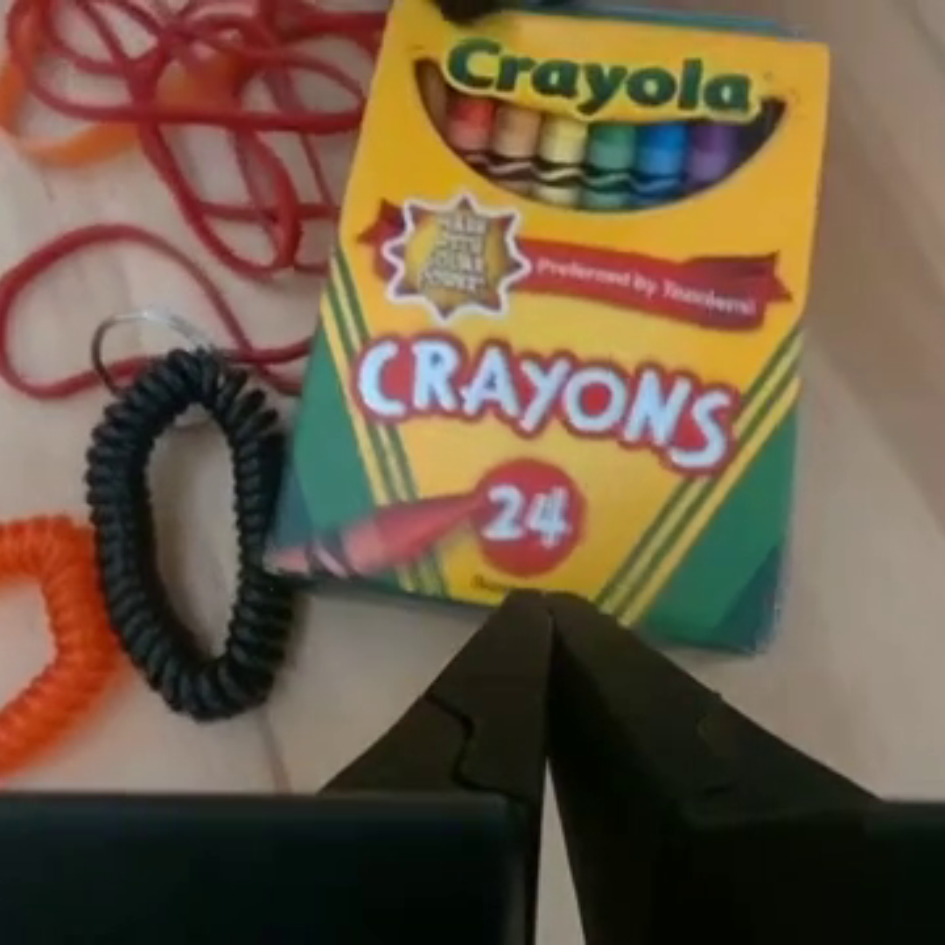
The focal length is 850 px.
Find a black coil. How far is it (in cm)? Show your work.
Position in the image: (211, 686)
Edge pixels: (179, 350), (199, 717)
Size in pixels = sqrt((199 - 179)^2 + (717 - 350)^2) = 368 px
Real size: about 6.2 cm
Distance = focal length * real size / size in pixels = 850 * 6.2 / 368 = 14.3 cm
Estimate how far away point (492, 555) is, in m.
0.120
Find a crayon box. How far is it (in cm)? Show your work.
Position in the image: (544, 447)
Edge pixels: (332, 265), (800, 350)
Size in pixels = sqrt((800 - 332)^2 + (350 - 265)^2) = 476 px
Real size: about 7.1 cm
Distance = focal length * real size / size in pixels = 850 * 7.1 / 476 = 12.7 cm
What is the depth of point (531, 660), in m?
0.083
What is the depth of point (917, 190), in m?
0.158
